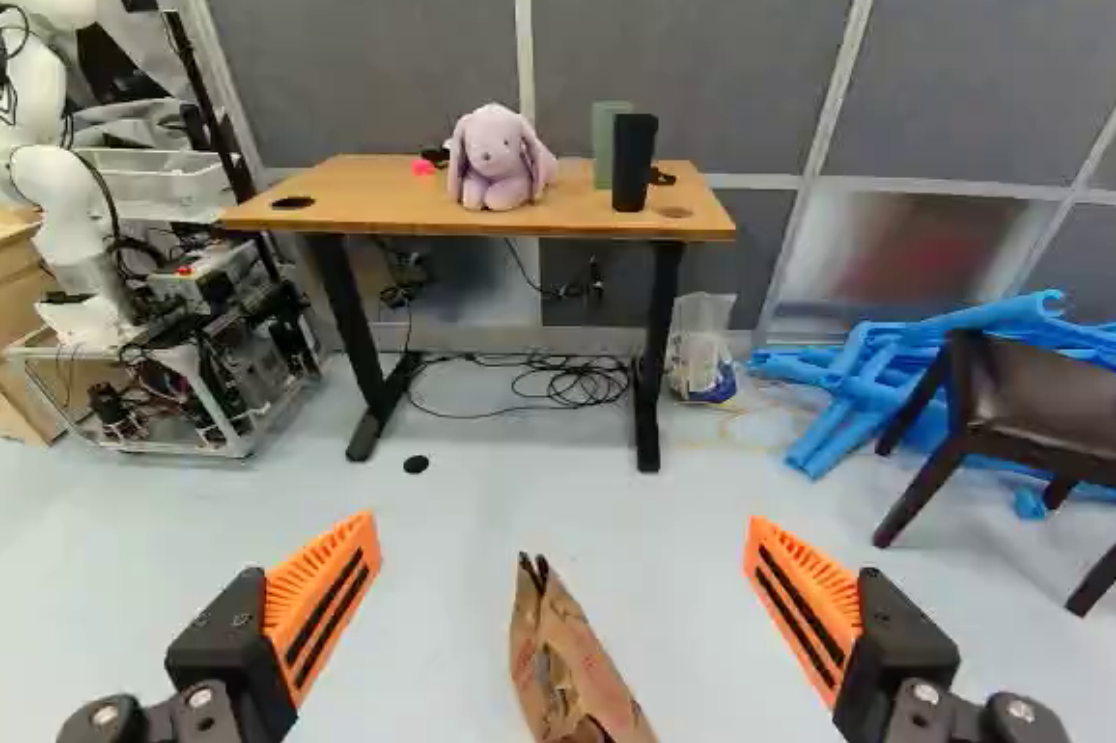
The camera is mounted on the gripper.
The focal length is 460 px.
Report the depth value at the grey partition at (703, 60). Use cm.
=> Around 120.7 cm.
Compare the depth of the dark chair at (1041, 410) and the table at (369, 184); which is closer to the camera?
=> The dark chair.
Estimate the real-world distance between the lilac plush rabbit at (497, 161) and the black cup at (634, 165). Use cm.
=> Around 27.7 cm.
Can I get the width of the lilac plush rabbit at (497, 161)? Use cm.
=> Around 20.9 cm.
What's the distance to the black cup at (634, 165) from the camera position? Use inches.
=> Around 37.1 in.
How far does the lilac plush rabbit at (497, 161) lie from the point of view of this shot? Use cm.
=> Around 89.5 cm.
